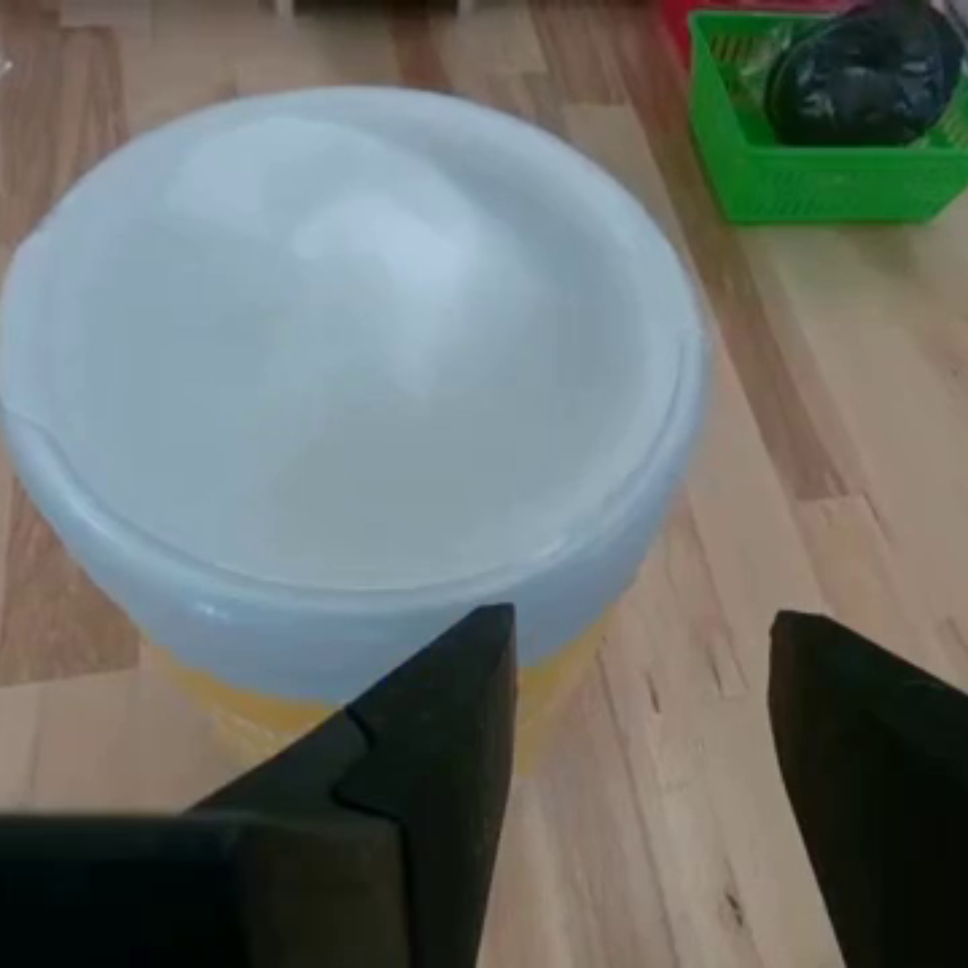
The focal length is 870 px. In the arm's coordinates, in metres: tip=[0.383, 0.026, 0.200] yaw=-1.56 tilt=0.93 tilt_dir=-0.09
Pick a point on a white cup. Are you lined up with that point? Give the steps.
White cup: pixel (345, 377)
Where the gripper would land if lowered vertically: (507, 887)
Error right in the image ≈ -0.042 m
Error up in the image ≈ 0.038 m
Image right, in the arm's axes = (cos(yaw), sin(yaw)) = (cos(-1.56), sin(-1.56)) = (0.011, -1.000)
Image up, in the arm's axes = (-sin(yaw), cos(yaw)) = (1.000, 0.011)
Move = error right × image right + error up × image up = -0.042 × (0.011, -1.000) + 0.038 × (1.000, 0.011) = (0.038, 0.042) m
Goal = tip + move = (0.383, 0.026) + (0.038, 0.042) = (0.421, 0.068) m
Length of the move = √(0.038² + 0.042²) = 0.057 m
Lined up (within 0.02 m)? 0.057 ≥ 0.02, so no
